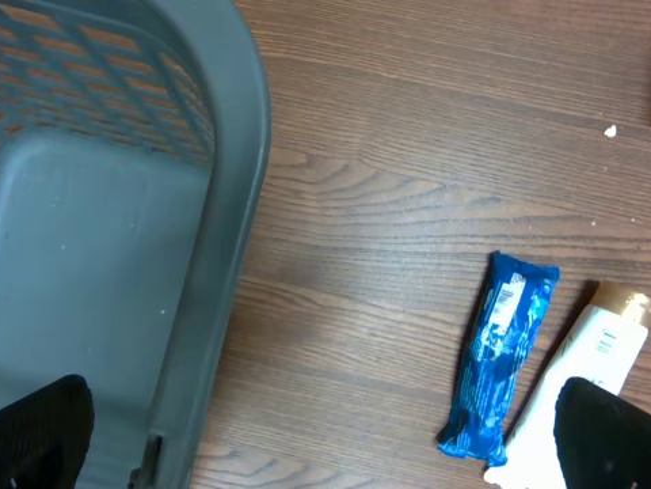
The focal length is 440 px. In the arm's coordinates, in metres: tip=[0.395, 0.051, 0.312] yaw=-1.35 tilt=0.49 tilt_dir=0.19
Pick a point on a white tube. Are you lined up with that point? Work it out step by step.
White tube: at (604, 341)
Going straight down, the gripper lands at: (309, 294)
Error right in the image ≈ 0.252 m
Error up in the image ≈ -0.034 m
Image right, in the arm's axes = (cos(yaw), sin(yaw)) = (cos(-1.35), sin(-1.35)) = (0.219, -0.976)
Image up, in the arm's axes = (-sin(yaw), cos(yaw)) = (0.976, 0.219)
Move = error right · image right + error up · image up = 0.252 · (0.219, -0.976) + (-0.034) · (0.976, 0.219) = (0.022, -0.253) m
New position = tip + move = (0.395, 0.051) + (0.022, -0.253) = (0.417, -0.202) m
Distance to move = √(0.022² + (-0.253)²) = 0.254 m
Lined up (within 0.02 m)? 0.254 ≥ 0.02, so no
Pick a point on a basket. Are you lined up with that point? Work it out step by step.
Basket: at (76, 110)
Going straight down, the gripper lands at: (309, 294)
Error right in the image ≈ -0.178 m
Error up in the image ≈ 0.141 m
Image right, in the arm's axes = (cos(yaw), sin(yaw)) = (cos(-1.35), sin(-1.35)) = (0.219, -0.976)
Image up, in the arm's axes = (-sin(yaw), cos(yaw)) = (0.976, 0.219)
Move = error right · image right + error up · image up = -0.178 · (0.219, -0.976) + 0.141 · (0.976, 0.219) = (0.099, 0.205) m
New position = tip + move = (0.395, 0.051) + (0.099, 0.205) = (0.494, 0.256) m
Distance to move = √(0.099² + 0.205²) = 0.228 m
Lined up (within 0.02 m)? 0.228 ≥ 0.02, so no
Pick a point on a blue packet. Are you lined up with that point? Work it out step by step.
Blue packet: at (522, 283)
Going straight down, the gripper lands at: (309, 294)
Error right in the image ≈ 0.187 m
Error up in the image ≈ 0.014 m
Image right, in the arm's axes = (cos(yaw), sin(yaw)) = (cos(-1.35), sin(-1.35)) = (0.219, -0.976)
Image up, in the arm's axes = (-sin(yaw), cos(yaw)) = (0.976, 0.219)
Move = error right · image right + error up · image up = 0.187 · (0.219, -0.976) + 0.014 · (0.976, 0.219) = (0.055, -0.179) m
New position = tip + move = (0.395, 0.051) + (0.055, -0.179) = (0.450, -0.128) m
Distance to move = √(0.055² + (-0.179)²) = 0.187 m
Lined up (within 0.02 m)? 0.187 ≥ 0.02, so no
